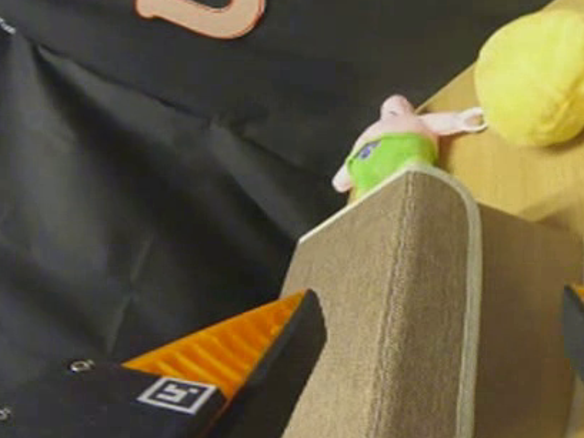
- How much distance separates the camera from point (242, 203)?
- About 48.8 inches.
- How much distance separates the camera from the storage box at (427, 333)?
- About 8.4 inches.
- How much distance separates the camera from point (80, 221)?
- About 40.5 inches.
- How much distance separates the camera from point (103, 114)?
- About 44.0 inches.
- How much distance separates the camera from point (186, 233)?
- About 45.0 inches.
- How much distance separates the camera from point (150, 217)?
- About 43.6 inches.
